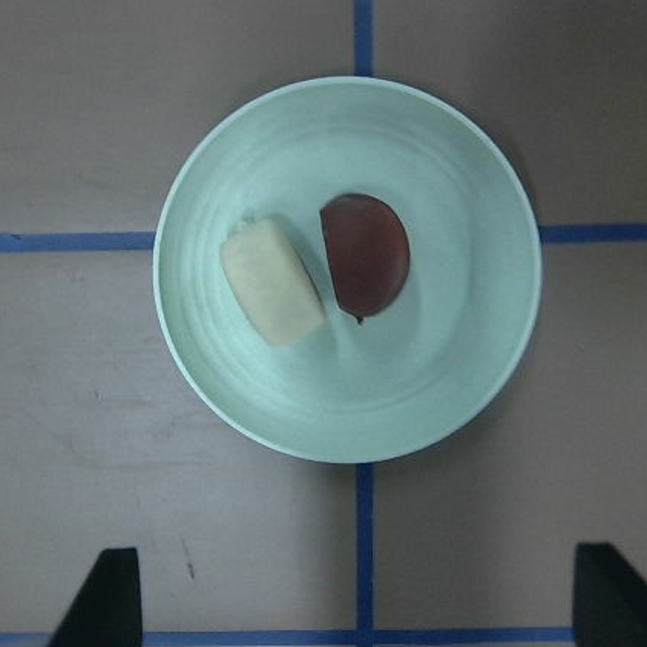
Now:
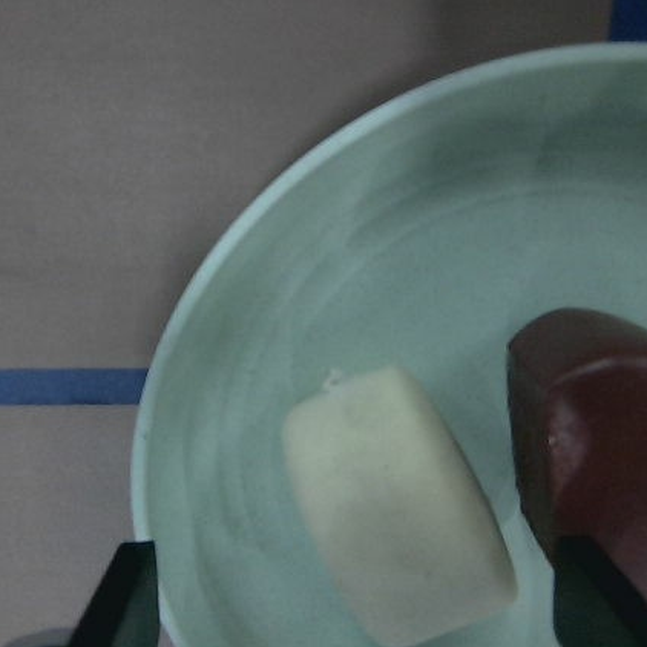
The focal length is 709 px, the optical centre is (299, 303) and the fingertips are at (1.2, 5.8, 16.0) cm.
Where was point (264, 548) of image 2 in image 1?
[214, 319]
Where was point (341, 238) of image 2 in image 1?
[245, 165]
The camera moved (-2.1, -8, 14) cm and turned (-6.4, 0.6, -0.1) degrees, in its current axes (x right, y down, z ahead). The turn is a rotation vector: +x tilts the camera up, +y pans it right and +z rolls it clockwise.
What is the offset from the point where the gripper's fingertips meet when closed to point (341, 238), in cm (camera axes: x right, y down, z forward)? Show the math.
In image 1: (245, 165)
Lens distortion: small
Corrected for the turn = (245, 165) rotated by (6.4, -0.6, 0.1) degrees = (236, 80)
Shift in y = 80 − 238 = -158 px
Pixels from centre = 80 − 303 = -223 px
Depth = (focal length × move down − pixels from centre × move ahead) / shift = (709 × (-8) − (-223) × 14) / (-158) = (-5672 − (-3122)) / (-158) = -2550 / (-158) = 16.1 cm
Right of the camera = (x − centre x) × depth / focal length = (341 − 299) × 16.1 / 709 = 1.0 cm
Down from the camera = (y − centre y) × depth / focal length = (238 − 303) × 16.1 / 709 = -1.5 cm
Offset = (right, down, depth) − fingertips = (1.0, -1.5, 16.1) − (1.2, 5.8, 16.0) = (-0.2, -7.3, 0.1) cm
If I closed now, would that point be between the fingertips? no
